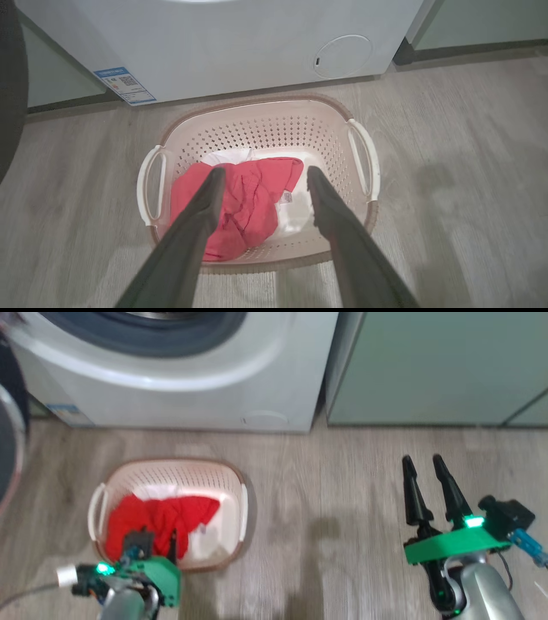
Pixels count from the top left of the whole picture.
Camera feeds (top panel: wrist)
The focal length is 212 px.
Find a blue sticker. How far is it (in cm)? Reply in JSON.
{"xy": [124, 85], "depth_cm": 42.9}
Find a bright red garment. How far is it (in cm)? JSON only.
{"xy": [249, 201], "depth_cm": 33.8}
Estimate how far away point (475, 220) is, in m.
0.36
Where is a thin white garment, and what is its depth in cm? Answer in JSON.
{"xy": [226, 156], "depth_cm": 40.7}
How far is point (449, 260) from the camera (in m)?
0.34
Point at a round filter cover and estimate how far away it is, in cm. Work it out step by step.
Location: (342, 55)
Edge pixels: (314, 60), (372, 52)
Size in pixels = sqrt((372 - 314)^2 + (60 - 52)^2) = 59 px
Real size: about 11.2 cm
Depth = focal length * real size / size in pixels = 212 * 11.2 / 59 = 40.2 cm
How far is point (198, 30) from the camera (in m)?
0.33
